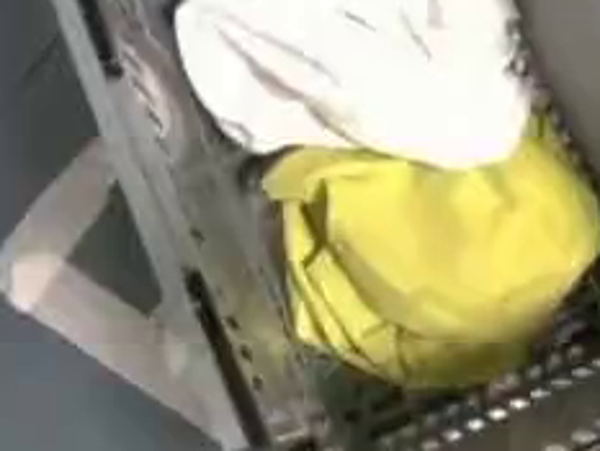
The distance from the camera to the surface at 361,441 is 21.4 in.
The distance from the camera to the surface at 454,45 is 19.7 in.
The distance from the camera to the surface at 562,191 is 19.3 in.
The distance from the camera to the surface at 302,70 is 19.5 in.
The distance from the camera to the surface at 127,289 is 23.2 in.
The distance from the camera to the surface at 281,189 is 20.8 in.
